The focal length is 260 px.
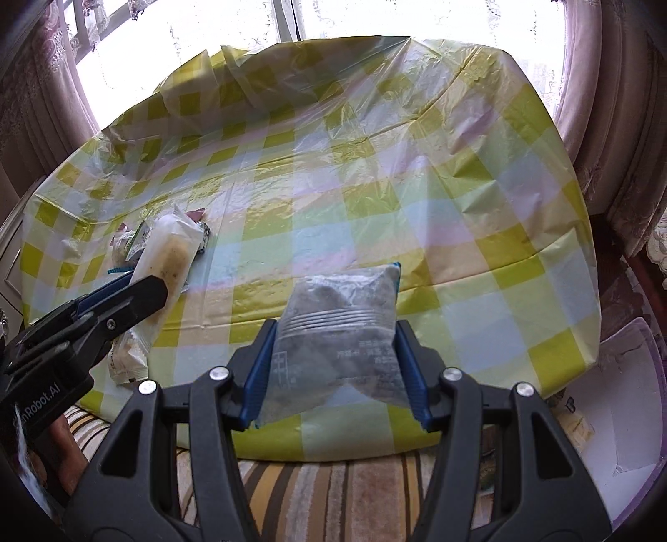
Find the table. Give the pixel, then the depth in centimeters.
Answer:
[417, 200], 24.9 centimeters

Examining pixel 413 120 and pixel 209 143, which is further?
pixel 209 143

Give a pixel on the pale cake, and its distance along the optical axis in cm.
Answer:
(171,254), 11.5 cm

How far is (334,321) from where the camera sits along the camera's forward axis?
0.321 ft

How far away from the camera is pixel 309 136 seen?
389 mm

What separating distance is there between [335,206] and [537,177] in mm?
214

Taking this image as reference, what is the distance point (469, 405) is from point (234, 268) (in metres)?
0.225

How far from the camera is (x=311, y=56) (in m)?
0.411

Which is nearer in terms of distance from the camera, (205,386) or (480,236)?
(205,386)

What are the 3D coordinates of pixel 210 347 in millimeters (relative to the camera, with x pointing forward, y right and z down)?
(185, -105, 72)

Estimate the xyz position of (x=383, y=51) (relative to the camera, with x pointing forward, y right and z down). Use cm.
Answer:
(39.0, 9.5, -42.6)

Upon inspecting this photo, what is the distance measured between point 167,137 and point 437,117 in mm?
571

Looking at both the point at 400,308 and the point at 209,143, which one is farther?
the point at 209,143

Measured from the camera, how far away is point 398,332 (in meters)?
0.100

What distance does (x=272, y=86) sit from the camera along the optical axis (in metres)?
0.443

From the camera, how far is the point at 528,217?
0.194 metres

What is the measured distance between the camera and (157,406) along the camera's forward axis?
0.056 metres

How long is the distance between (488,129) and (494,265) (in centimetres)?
15.9

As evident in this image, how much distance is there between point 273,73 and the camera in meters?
0.427

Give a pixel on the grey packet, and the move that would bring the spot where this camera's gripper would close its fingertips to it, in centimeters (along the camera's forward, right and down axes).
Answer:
(340, 329), offset (-3.4, 0.0, -1.0)
